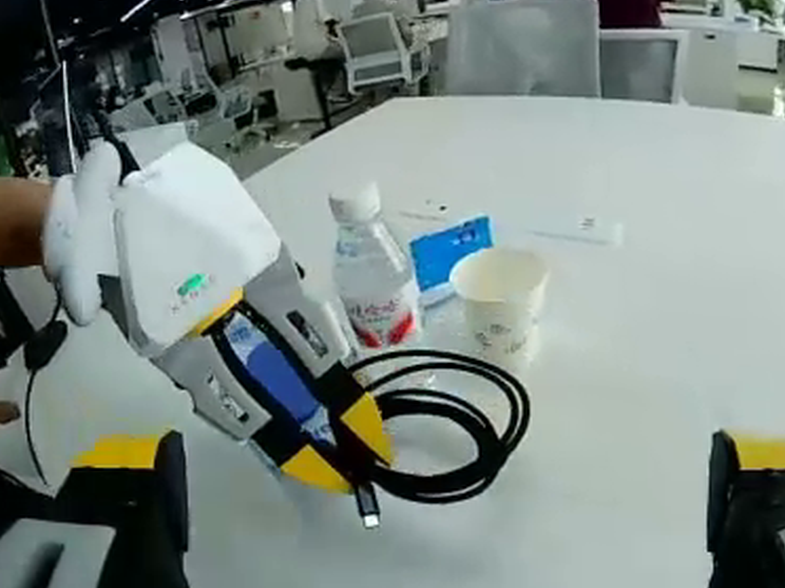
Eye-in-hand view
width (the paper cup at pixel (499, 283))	0.06 meters.
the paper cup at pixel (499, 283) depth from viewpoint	0.35 meters.
